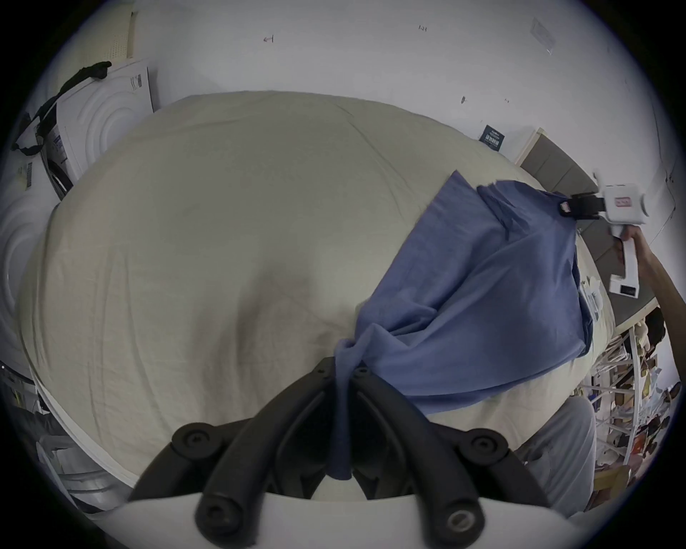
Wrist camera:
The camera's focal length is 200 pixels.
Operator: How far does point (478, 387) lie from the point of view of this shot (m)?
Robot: around 0.136 m
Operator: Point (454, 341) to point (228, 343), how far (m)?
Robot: around 0.184 m
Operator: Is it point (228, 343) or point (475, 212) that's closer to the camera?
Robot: point (228, 343)
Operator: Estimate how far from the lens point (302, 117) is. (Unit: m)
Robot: around 0.368 m
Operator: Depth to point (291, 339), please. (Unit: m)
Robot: around 0.143 m
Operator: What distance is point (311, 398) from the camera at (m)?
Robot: around 0.072 m
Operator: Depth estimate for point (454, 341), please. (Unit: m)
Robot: around 0.153 m
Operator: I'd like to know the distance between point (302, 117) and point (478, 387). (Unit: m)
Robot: around 0.559 m
